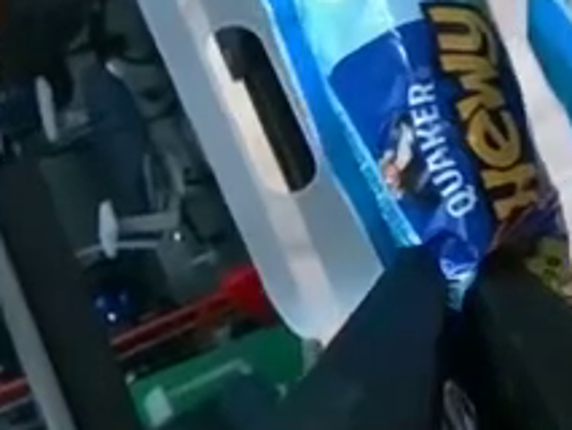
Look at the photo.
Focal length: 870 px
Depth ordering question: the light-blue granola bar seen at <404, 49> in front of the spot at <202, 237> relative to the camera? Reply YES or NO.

YES

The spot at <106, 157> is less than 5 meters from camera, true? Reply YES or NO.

YES

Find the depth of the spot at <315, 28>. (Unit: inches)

Estimated at 4.1 inches.

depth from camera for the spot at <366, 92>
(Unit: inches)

Estimated at 4.0 inches.

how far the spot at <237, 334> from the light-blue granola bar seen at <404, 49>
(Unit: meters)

Straight line: 3.112 meters.

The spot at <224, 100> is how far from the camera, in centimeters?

Depth: 29.1 centimeters.

